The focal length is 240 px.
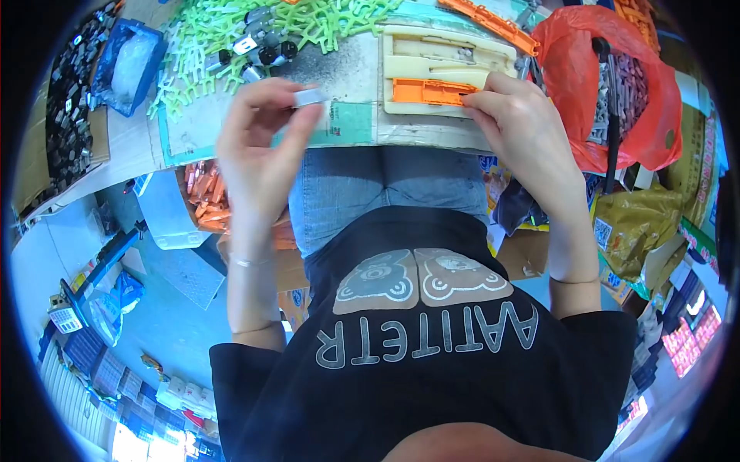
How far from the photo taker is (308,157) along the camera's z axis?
12.80 inches

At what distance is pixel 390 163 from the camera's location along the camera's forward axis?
14.42 inches

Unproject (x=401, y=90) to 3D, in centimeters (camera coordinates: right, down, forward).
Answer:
(2.4, -12.9, 18.9)

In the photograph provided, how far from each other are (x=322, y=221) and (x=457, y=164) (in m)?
0.229

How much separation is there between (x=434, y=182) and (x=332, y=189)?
0.512 feet

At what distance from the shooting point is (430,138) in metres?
0.231

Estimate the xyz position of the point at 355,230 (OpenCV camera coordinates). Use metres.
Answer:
(-0.028, -0.001, 0.349)

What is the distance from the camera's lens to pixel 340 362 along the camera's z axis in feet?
0.539

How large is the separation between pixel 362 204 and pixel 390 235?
0.236 feet

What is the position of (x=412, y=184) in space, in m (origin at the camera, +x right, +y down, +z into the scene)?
(0.059, -0.075, 0.367)

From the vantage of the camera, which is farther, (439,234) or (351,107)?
(439,234)

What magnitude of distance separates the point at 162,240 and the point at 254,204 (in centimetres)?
100.3

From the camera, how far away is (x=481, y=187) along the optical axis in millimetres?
370

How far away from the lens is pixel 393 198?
378 mm

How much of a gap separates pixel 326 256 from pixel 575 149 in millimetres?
405

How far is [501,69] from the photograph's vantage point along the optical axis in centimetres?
17.7

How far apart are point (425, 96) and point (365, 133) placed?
0.071 m

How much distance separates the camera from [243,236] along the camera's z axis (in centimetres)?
18.3

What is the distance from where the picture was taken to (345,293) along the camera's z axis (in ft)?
0.719

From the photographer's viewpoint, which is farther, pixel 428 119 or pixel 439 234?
pixel 439 234
